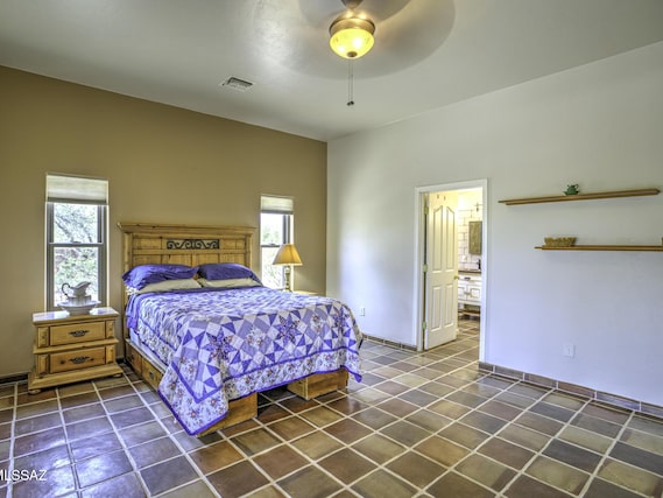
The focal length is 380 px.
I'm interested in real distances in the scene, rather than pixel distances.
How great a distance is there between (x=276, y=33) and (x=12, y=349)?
375cm

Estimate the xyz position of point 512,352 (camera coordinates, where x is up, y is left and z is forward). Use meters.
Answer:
(-1.08, -1.87, 3.97)

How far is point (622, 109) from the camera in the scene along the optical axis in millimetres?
3276

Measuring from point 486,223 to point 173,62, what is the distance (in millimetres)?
3503

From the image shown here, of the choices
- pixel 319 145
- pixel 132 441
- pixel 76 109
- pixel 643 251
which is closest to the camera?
pixel 132 441

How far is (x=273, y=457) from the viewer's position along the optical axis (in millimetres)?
2384

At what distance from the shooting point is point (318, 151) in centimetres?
601

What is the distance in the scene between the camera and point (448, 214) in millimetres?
5277

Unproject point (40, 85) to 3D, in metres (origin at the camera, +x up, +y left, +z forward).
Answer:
(1.60, 2.85, 3.58)

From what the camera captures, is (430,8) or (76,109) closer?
(430,8)

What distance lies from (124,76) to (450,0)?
305 centimetres

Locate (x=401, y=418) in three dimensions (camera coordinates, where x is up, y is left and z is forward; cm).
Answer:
(-133, -55, 297)

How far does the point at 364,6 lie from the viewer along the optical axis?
2518 mm

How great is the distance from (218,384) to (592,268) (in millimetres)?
3314

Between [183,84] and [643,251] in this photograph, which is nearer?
[643,251]

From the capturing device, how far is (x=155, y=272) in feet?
12.8

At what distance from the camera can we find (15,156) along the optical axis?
11.4 ft

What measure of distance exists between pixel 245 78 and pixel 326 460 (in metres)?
3.41

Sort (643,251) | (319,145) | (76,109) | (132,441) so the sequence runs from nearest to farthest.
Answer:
(132,441) → (643,251) → (76,109) → (319,145)

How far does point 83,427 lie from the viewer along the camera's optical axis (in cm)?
267

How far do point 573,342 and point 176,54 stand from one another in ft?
14.5

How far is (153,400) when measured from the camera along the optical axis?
317 centimetres
